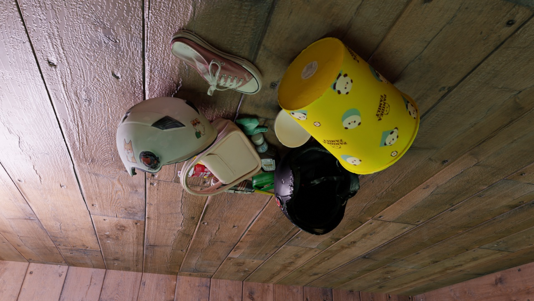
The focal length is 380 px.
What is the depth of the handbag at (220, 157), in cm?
110.9
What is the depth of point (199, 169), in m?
1.236
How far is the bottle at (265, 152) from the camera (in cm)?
122.1
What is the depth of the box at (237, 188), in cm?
136.9
